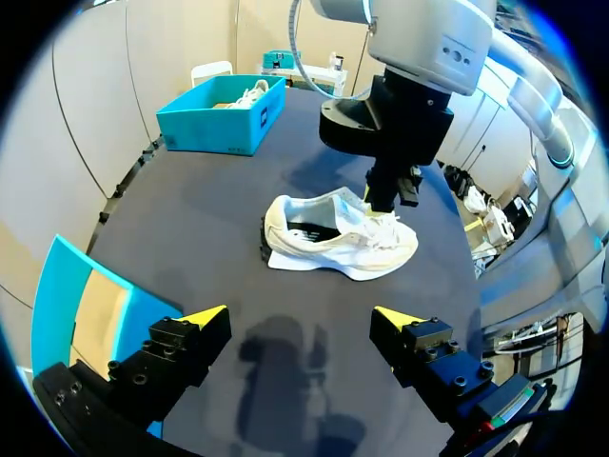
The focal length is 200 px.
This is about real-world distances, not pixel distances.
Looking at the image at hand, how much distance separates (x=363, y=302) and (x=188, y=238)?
345 mm

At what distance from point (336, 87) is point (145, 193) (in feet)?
5.638

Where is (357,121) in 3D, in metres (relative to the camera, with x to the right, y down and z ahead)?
(0.046, -0.094, 0.145)

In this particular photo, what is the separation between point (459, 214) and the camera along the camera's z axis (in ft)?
1.599

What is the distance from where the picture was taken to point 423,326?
0.231 feet

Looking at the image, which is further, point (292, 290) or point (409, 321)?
point (292, 290)

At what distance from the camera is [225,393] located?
216mm

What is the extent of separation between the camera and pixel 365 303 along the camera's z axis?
32.3cm

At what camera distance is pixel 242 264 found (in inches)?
13.27

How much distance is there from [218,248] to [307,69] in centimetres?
186.7

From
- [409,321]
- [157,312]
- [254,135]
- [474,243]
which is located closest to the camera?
[409,321]

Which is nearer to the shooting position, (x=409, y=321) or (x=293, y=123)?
(x=409, y=321)

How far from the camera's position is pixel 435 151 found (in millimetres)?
146

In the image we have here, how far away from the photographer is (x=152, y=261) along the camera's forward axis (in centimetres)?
31.1

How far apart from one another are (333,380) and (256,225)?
0.310m

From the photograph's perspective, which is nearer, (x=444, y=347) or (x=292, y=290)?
(x=444, y=347)

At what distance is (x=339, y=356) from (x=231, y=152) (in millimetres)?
527

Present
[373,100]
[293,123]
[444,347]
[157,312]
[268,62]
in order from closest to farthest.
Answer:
1. [444,347]
2. [373,100]
3. [157,312]
4. [293,123]
5. [268,62]

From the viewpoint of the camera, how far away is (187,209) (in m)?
0.384

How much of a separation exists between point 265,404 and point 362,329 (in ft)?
0.649

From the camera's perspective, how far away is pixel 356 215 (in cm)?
29.6

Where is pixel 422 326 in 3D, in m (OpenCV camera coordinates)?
(0.053, 0.041, 0.071)

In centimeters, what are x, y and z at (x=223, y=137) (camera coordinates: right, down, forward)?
(-20.3, -24.6, 44.8)
